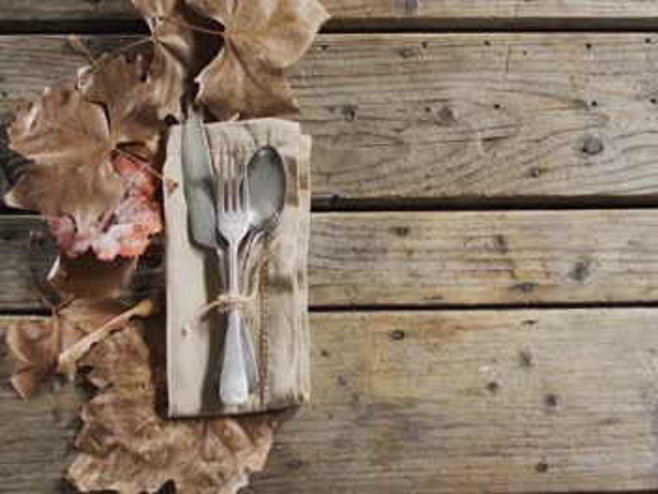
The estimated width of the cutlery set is 6.9 centimetres.
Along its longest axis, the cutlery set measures 23.9 centimetres.
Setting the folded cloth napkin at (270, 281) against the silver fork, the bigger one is the folded cloth napkin.
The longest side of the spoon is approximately 19.7 centimetres.
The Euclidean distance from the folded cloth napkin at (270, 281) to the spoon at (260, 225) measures 4.6 centimetres.
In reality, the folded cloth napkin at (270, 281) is 10.8 centimetres wide.
